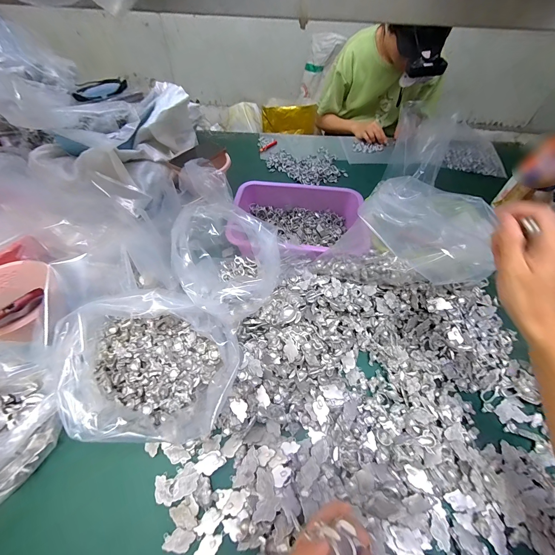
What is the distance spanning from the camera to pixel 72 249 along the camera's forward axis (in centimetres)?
52.2

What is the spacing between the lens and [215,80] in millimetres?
1645

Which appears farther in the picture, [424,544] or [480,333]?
[480,333]

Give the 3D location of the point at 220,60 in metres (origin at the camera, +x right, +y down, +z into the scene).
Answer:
(-0.325, -1.233, 1.562)

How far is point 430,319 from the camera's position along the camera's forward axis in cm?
49.8

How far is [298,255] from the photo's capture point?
1.897ft

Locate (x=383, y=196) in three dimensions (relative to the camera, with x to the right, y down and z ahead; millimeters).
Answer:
(150, -115, 389)

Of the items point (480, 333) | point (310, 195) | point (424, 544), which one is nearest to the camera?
point (424, 544)

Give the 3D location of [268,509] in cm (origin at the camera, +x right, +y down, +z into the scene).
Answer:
(-1.1, 29.0, 34.3)

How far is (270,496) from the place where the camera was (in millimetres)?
351

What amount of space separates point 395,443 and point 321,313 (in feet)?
0.707

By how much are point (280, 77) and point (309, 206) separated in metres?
1.287

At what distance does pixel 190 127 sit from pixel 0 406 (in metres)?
0.796

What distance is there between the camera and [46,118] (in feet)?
1.963

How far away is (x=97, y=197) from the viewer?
0.592 m

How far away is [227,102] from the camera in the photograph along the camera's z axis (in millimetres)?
1746

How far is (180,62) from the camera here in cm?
155.1

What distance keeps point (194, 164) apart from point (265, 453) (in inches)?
22.05

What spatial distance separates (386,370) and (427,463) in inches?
5.35

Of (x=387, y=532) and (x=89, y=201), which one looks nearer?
(x=387, y=532)

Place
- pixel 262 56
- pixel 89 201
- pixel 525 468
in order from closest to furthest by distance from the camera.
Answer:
pixel 525 468 → pixel 89 201 → pixel 262 56

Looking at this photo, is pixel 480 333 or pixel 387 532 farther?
pixel 480 333

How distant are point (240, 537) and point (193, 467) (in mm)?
99
